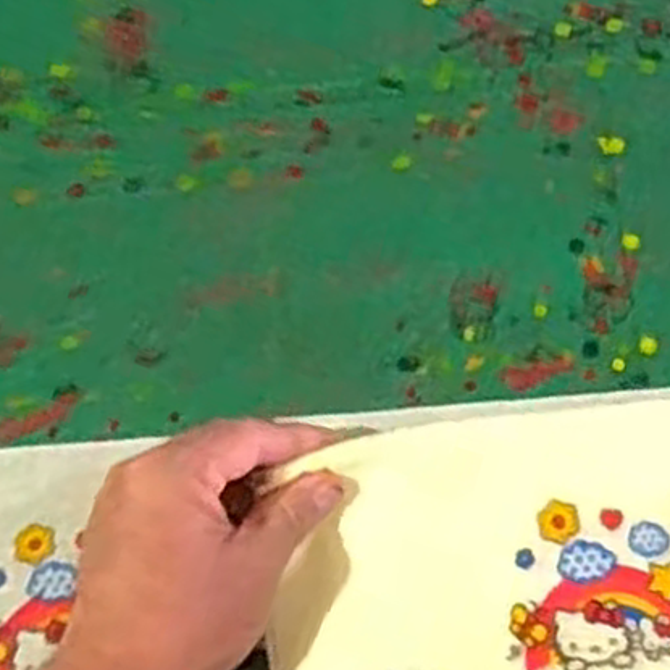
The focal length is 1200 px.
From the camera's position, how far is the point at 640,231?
2.007 feet

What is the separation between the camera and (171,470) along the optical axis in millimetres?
495

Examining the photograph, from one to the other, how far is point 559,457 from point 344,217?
183mm

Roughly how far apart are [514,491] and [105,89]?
12.63 inches

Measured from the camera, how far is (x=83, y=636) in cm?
46.7

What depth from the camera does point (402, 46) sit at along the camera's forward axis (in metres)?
0.673

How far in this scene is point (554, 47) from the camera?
66.3cm

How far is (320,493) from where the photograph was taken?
0.530 meters

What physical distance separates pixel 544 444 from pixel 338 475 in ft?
0.313

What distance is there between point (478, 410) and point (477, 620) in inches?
3.81

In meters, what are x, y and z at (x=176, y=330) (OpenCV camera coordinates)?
(-0.080, -0.002, 0.617)

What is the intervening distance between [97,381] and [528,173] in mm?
249

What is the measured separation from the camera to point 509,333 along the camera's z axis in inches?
23.49

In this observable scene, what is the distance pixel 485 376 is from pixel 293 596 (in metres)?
0.145

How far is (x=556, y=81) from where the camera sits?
65.5 cm

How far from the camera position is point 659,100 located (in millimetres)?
641

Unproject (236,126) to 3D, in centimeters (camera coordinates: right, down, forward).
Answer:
(-5.3, -11.4, 66.7)

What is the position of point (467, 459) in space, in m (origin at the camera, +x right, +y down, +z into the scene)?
(0.061, 0.057, 0.546)
